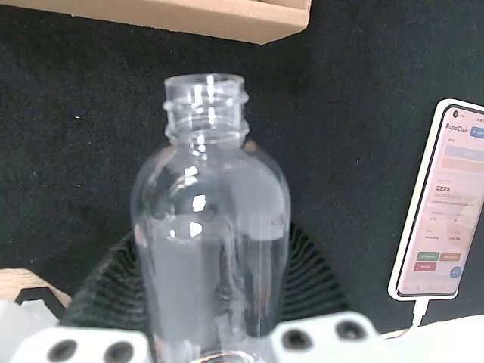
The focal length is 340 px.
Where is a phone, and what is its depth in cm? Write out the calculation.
Pixel: (448, 198)
Edge pixels: (421, 298), (473, 104)
Size in pixels = sqrt((473 - 421)^2 + (298 - 104)^2) = 201 px
True size: about 15.8 cm
Distance = focal length * true size / size in pixels = 340 * 15.8 / 201 = 26.7 cm
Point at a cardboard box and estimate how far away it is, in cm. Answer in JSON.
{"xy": [258, 22], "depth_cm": 14.4}
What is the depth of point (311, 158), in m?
0.228
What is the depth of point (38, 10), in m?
0.167
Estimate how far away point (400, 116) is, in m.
0.240
